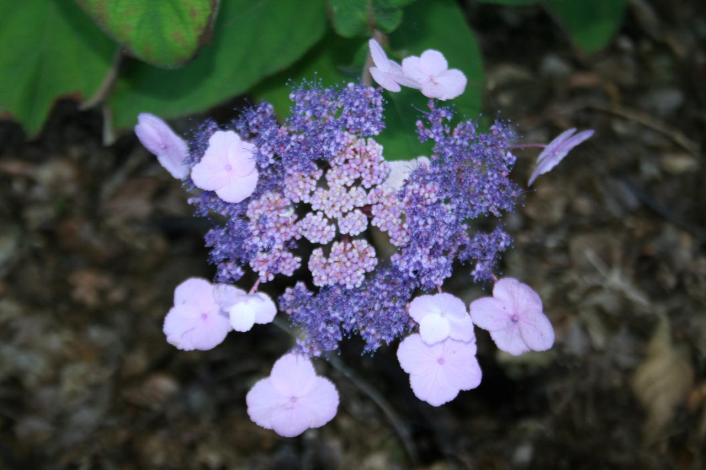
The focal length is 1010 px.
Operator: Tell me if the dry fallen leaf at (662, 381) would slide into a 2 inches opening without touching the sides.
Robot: yes
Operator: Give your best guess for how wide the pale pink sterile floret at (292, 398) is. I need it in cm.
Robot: 2.9 centimetres
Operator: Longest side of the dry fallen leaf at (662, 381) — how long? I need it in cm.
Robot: 5.7 centimetres
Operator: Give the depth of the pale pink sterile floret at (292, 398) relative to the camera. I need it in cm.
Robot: 33.0 centimetres
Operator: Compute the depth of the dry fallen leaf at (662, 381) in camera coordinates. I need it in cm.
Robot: 47.4 centimetres
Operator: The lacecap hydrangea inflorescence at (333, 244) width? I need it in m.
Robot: 0.128 metres
